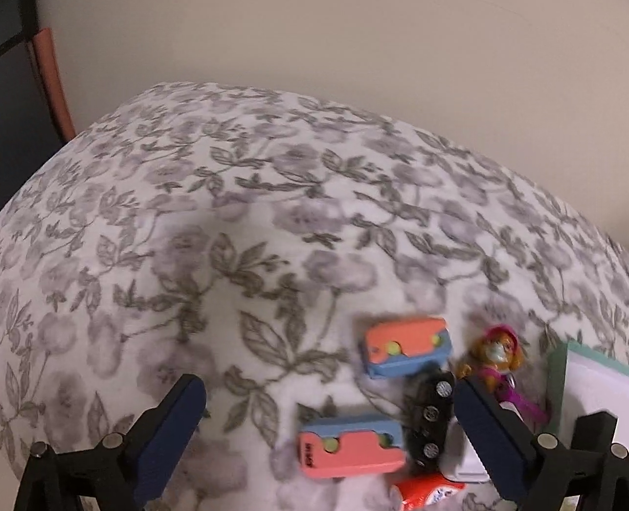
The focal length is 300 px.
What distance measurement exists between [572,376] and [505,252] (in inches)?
6.19

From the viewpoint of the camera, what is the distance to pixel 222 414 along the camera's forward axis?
188mm

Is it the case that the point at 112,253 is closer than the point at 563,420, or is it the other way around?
the point at 563,420

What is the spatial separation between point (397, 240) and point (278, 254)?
0.117m

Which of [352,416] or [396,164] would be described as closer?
[352,416]

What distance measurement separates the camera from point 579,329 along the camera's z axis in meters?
0.230

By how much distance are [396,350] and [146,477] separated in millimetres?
184

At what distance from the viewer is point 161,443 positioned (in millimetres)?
68

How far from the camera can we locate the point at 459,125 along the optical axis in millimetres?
418

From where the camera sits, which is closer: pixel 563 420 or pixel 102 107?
pixel 563 420

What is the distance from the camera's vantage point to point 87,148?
0.418 m

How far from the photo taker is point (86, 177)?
36.0cm

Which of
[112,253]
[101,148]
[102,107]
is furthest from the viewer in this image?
[102,107]

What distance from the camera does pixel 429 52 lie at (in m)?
0.367

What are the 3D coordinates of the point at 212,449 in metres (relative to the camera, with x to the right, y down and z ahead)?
(-0.075, 0.134, 0.171)

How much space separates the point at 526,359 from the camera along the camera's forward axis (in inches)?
8.53

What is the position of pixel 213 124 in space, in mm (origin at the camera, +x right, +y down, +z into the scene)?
(-160, -210, 427)

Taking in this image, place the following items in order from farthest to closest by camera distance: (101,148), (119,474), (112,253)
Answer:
(101,148)
(112,253)
(119,474)

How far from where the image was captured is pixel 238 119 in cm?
43.6

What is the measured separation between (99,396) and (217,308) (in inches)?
5.31

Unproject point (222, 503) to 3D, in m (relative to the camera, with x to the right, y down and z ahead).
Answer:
(-0.067, 0.166, 0.147)

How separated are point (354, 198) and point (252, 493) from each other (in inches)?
11.57

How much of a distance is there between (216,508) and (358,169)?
1.223 feet
